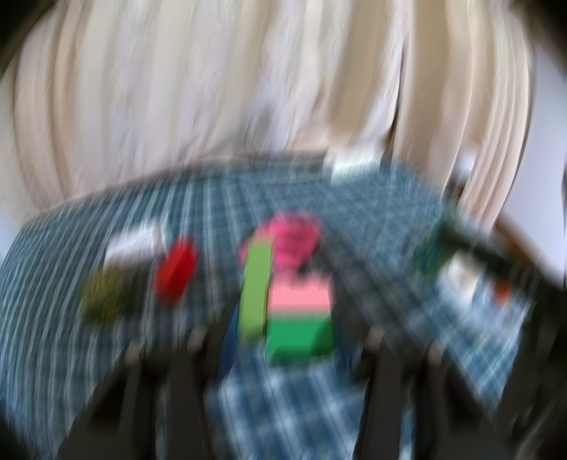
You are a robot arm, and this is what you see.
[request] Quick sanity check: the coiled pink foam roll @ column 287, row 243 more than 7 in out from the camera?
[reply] yes
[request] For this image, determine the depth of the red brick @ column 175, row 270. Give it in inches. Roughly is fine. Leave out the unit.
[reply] 8
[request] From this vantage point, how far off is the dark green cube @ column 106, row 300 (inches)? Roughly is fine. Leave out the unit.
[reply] 6
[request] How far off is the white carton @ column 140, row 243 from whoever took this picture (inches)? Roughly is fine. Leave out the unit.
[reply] 10
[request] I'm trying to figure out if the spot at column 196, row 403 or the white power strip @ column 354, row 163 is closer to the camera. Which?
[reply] spot at column 196, row 403
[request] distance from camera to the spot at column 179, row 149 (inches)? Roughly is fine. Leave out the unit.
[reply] 16
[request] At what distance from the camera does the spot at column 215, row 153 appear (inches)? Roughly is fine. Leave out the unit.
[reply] 17
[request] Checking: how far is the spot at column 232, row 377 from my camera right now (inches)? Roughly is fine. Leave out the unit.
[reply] 6
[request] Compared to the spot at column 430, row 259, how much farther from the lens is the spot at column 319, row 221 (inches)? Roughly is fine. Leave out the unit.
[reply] 6
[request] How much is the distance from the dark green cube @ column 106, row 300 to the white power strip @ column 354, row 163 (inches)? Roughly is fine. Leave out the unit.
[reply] 20
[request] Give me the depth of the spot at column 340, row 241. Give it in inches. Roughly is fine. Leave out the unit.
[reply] 11
